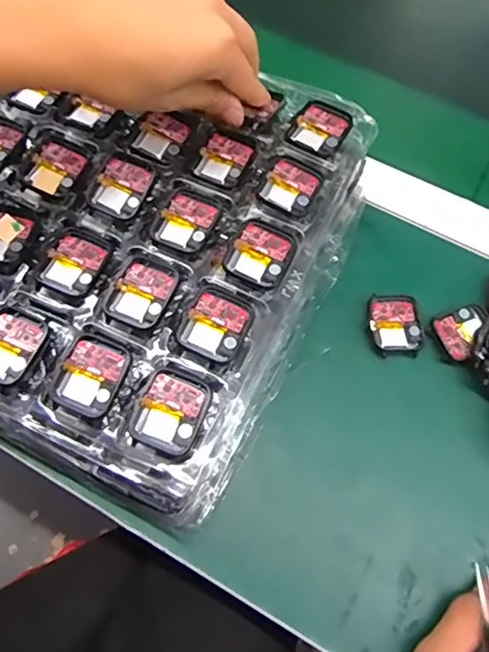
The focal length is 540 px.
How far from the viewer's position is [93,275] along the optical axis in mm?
330

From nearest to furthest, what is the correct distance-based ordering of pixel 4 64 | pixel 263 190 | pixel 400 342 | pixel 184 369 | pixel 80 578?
pixel 4 64 < pixel 184 369 < pixel 263 190 < pixel 400 342 < pixel 80 578

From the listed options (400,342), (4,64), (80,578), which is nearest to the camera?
(4,64)

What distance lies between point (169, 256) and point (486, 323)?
228 millimetres

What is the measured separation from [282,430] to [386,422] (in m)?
0.07

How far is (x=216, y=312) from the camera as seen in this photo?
1.051ft

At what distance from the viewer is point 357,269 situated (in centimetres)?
40.5

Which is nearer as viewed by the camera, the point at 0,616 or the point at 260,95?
the point at 260,95

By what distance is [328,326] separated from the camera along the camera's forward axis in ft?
1.27

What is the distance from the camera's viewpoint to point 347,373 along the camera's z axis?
0.38 metres

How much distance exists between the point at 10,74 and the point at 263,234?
165mm

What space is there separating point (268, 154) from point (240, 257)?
0.264 ft

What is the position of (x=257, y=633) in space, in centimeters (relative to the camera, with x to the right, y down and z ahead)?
(0.9, 22.6, 40.5)

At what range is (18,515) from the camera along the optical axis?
3.296ft

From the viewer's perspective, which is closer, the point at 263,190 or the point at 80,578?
the point at 263,190

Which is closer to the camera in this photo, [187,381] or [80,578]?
[187,381]

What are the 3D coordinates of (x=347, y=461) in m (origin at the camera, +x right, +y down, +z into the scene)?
(0.069, 0.091, 0.366)

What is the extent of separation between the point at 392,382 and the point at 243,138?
0.20 m

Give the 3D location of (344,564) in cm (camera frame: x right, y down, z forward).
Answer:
(6.3, 14.9, 34.3)

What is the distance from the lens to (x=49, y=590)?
18.67 inches

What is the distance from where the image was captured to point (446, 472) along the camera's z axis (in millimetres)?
360

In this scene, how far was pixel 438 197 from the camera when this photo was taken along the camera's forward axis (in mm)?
437

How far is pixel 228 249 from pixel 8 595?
38.5 cm
